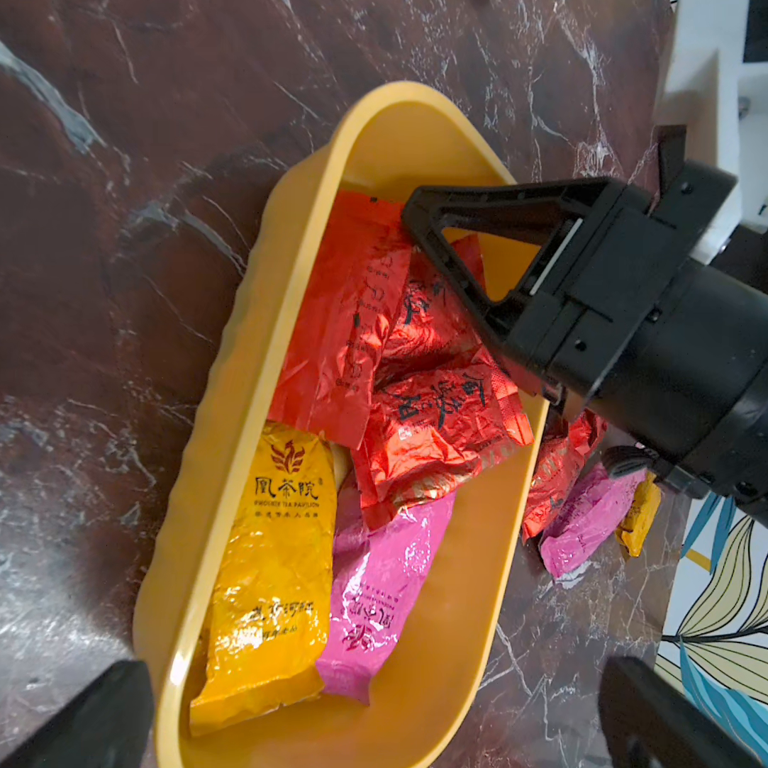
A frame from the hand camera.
Which vertical way does the arm shift, in its camera's picture, to aim straight at the mustard-yellow plastic storage box @ (316, 757)?
down
How far should the end effector advance along its axis to be level with the pink sachet @ (383, 561) in millimetres?
108
Right or left: which way to slide the gripper toward the mustard-yellow plastic storage box @ (316, 757)?
left
How far must I push the gripper forward so the fingertips line up with the mustard-yellow plastic storage box @ (316, 757) in millimetres?
49
Gripper aimed at the pink sachet @ (383, 561), within 50 mm?
no
